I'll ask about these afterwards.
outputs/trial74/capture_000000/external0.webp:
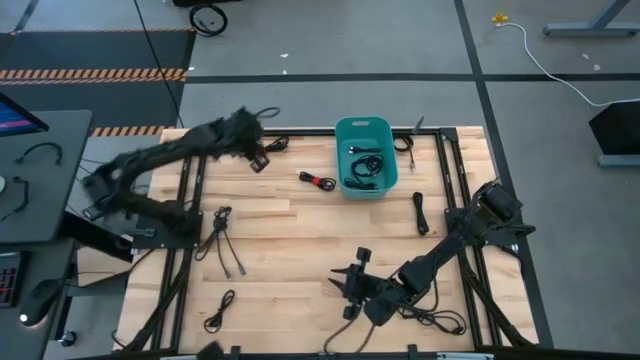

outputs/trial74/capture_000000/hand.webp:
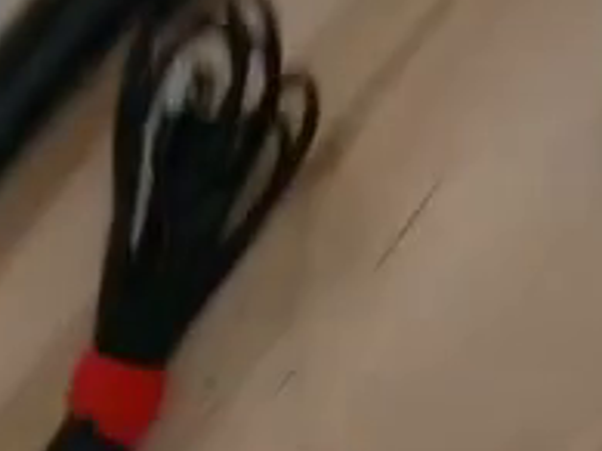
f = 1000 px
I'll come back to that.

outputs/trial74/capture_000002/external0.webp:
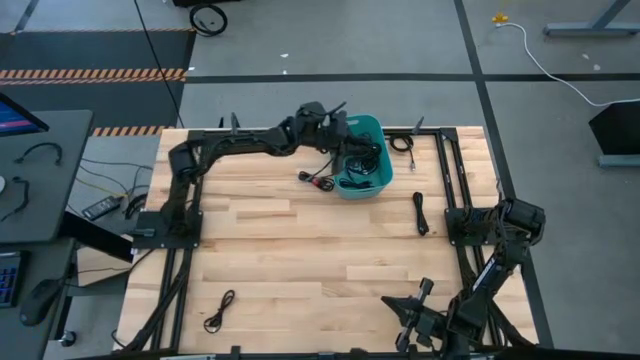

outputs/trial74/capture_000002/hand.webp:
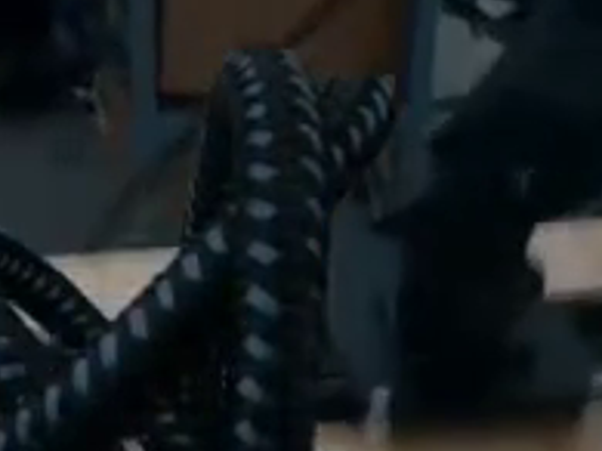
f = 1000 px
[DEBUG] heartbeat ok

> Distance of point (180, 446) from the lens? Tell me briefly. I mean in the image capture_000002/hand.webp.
It's 7.8 cm away.
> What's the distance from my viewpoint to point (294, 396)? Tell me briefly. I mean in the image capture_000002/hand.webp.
The depth is 7.2 cm.
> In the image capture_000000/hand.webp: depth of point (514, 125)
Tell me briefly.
Maybe 24.8 cm.
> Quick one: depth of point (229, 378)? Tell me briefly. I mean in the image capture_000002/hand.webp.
Point (229, 378) sits about 7.4 cm away.
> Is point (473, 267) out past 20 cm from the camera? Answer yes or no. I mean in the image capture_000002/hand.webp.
Yes.
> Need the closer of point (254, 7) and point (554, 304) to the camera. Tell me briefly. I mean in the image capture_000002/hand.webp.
Pretty sure it's point (554, 304).
